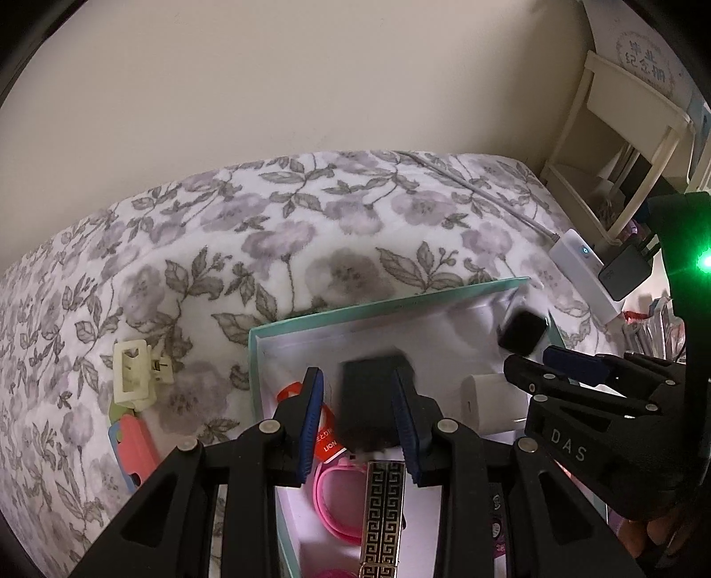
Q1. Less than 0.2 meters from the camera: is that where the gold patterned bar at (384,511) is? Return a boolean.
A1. True

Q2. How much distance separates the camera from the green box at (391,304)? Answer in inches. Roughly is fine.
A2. 7 inches

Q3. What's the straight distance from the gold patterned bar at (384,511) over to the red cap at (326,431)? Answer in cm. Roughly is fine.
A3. 6 centimeters

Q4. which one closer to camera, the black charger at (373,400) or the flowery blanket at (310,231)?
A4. The black charger

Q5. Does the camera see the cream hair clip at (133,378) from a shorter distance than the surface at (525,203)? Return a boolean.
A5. True

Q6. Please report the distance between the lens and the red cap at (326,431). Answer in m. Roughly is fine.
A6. 0.15 meters

